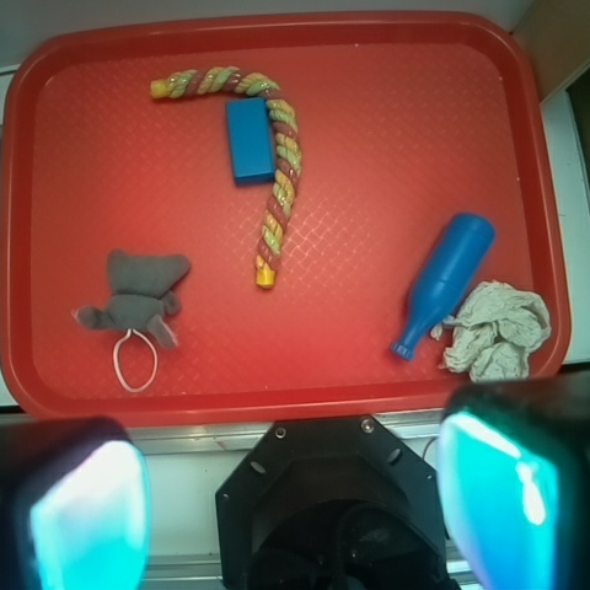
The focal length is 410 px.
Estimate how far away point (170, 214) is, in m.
0.300
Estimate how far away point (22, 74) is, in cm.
29.4
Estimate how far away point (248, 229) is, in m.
0.299
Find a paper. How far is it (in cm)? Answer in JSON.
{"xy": [497, 328], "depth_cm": 26.9}
